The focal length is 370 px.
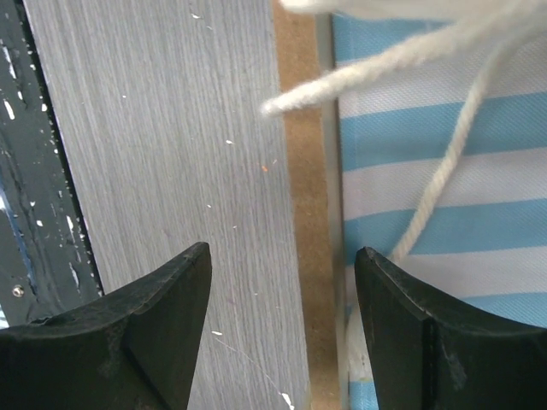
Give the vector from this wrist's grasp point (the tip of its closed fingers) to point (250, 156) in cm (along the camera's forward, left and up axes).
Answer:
(9.9, 1.8, 5.2)

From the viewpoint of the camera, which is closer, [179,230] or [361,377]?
[361,377]

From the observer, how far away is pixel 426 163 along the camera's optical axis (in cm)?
13.8

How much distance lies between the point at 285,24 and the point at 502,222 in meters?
0.11

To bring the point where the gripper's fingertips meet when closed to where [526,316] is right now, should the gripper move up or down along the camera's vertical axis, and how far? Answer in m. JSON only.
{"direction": "down", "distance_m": 0.027}

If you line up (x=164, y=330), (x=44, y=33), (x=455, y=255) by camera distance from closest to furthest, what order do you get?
(x=164, y=330) < (x=455, y=255) < (x=44, y=33)

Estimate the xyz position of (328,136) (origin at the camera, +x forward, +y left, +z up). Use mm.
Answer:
(123, -19, 23)

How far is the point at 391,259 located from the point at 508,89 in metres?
0.08

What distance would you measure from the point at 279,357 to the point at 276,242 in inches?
4.11

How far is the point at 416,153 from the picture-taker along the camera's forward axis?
137 millimetres

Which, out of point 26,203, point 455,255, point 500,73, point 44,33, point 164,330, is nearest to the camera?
point 164,330

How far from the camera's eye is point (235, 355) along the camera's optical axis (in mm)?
309

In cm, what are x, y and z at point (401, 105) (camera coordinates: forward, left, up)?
(13.2, -4.6, 3.6)

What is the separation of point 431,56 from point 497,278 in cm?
9.2

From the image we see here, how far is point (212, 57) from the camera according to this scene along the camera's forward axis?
232 millimetres

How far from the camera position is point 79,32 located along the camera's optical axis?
24.5cm

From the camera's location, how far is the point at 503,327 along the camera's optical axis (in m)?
0.07

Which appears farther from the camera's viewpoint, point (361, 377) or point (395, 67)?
point (361, 377)

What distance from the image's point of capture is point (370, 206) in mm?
146

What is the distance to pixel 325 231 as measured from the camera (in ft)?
0.41

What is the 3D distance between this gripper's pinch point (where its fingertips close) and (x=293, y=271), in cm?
12.5

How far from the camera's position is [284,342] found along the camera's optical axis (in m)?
0.29

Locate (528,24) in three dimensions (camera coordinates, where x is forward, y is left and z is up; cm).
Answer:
(11.7, -8.4, 5.9)

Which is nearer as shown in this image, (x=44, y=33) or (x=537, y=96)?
(x=537, y=96)

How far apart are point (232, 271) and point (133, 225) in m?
0.08

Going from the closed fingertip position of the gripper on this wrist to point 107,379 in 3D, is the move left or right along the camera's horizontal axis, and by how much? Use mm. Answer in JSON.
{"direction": "left", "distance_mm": 33}

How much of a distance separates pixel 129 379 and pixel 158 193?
0.692 feet
